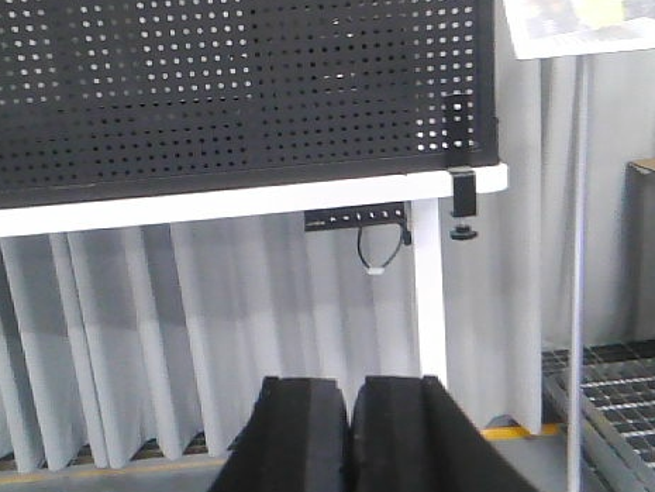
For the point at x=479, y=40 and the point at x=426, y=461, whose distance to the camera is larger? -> My answer is the point at x=479, y=40.
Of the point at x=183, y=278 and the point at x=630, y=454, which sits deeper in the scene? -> It would be the point at x=183, y=278.
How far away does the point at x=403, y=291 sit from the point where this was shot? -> The camera is 1.67 metres from the point at x=403, y=291.
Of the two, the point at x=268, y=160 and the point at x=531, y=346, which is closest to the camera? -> The point at x=268, y=160 is nearer the lens.
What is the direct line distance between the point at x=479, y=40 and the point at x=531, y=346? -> Roughly 1.02 metres in a straight line.
